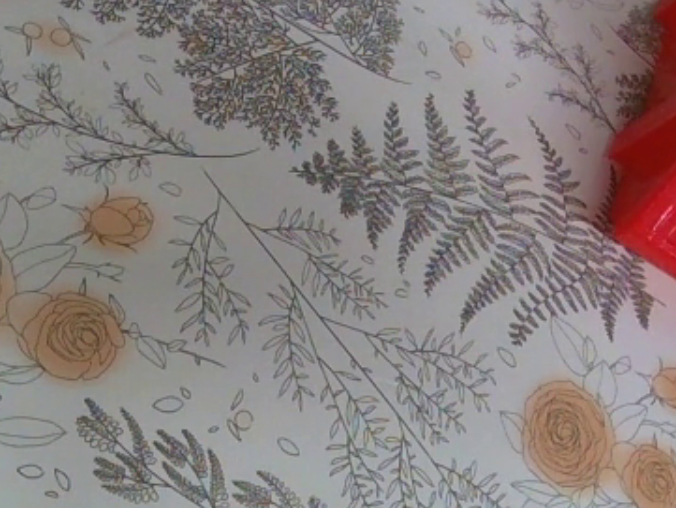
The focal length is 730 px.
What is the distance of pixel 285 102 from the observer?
26.9 centimetres

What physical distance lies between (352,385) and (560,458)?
84 millimetres

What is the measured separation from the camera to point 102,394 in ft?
0.696

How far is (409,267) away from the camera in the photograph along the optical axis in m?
0.265

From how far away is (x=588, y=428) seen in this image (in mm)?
271

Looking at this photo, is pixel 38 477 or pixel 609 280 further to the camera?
pixel 609 280

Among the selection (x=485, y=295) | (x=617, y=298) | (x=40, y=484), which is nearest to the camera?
(x=40, y=484)

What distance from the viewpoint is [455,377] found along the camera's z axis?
10.12 inches

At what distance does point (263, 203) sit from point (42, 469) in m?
0.110

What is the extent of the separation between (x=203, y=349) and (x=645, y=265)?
19.1cm

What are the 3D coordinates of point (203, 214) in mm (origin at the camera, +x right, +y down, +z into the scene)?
(-45, -13, 243)

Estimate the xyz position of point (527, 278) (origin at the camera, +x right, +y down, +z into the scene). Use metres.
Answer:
(0.073, 0.010, 0.283)

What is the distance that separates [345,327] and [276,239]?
3.8cm

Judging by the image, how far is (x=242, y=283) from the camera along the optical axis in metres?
0.240

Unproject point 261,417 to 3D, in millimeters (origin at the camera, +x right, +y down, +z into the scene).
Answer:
(-24, 51, 227)

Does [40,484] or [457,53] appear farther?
[457,53]

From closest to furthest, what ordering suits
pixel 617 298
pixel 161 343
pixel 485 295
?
pixel 161 343 → pixel 485 295 → pixel 617 298

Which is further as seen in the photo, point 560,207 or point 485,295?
point 560,207

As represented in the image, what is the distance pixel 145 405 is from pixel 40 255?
0.182 feet

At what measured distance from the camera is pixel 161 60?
25.7 cm

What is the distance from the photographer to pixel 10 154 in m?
0.226

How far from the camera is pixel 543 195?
0.300m

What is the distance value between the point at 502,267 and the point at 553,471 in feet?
0.254
